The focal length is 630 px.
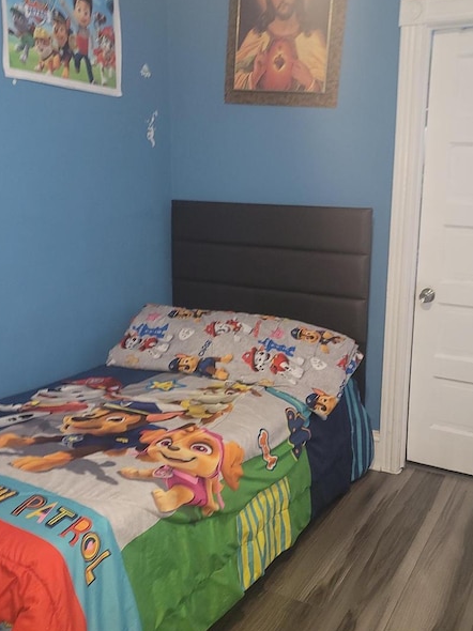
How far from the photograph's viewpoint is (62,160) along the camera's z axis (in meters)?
2.66

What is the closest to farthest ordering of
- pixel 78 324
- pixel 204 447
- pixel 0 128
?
1. pixel 204 447
2. pixel 0 128
3. pixel 78 324

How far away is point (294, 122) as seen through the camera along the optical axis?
9.50 ft

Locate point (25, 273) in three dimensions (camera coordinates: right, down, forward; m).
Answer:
(-0.84, -0.17, 2.55)

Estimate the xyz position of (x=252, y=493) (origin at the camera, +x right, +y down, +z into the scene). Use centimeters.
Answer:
(5, 57, 203)

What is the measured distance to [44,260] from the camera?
2.63 m

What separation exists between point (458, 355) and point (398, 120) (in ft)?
3.52

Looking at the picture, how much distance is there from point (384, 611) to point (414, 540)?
443 mm

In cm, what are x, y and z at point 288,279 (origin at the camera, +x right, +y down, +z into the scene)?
(25, -17, 294)

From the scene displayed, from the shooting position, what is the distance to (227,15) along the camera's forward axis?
298 centimetres

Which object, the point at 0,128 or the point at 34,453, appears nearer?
the point at 34,453

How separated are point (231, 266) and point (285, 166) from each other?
21.5 inches

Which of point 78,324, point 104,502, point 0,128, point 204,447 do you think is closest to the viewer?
point 104,502

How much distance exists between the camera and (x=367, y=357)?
9.57 ft

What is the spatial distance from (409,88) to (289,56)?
0.59 meters

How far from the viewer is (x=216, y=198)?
10.4 feet

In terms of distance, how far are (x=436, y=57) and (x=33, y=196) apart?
69.0 inches

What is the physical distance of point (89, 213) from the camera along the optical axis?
2.82 meters

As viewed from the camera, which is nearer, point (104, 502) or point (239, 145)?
point (104, 502)

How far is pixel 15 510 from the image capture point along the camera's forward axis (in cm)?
156

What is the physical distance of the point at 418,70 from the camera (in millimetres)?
2570

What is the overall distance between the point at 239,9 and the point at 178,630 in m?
2.59
